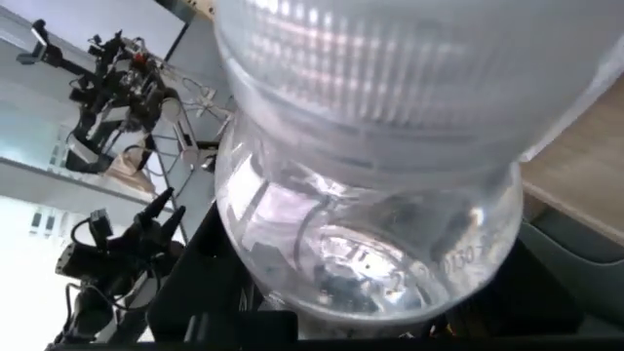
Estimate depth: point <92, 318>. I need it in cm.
The camera is separated from point <92, 318> by 59.4 cm.

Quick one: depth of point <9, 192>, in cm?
Seen from the camera, point <9, 192> lies at a depth of 250.6 cm.

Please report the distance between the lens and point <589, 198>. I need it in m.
The distance between the lens and point <589, 198> is 0.411 m.

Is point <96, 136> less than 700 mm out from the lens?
No

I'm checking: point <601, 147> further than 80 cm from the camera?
No

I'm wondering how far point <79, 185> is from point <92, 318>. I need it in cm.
Between point <92, 318> and point <79, 185>, the distance is 281.5 cm.

